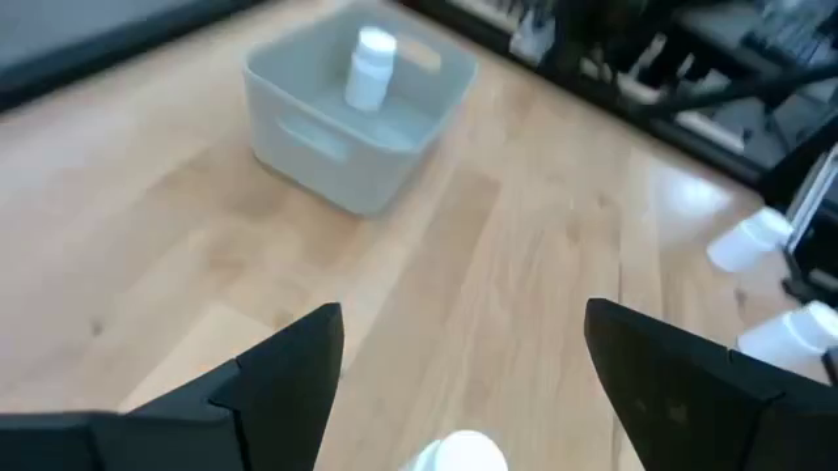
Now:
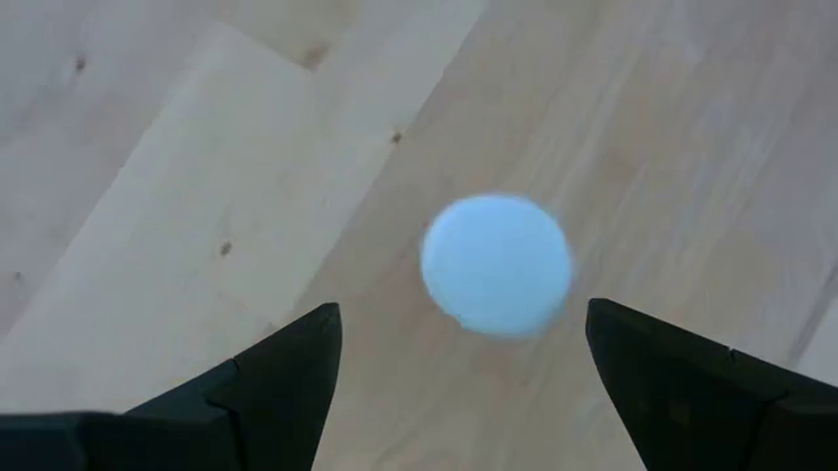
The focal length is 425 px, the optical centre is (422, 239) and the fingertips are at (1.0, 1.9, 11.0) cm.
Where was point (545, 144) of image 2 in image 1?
[434, 375]
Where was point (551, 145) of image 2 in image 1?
[438, 376]
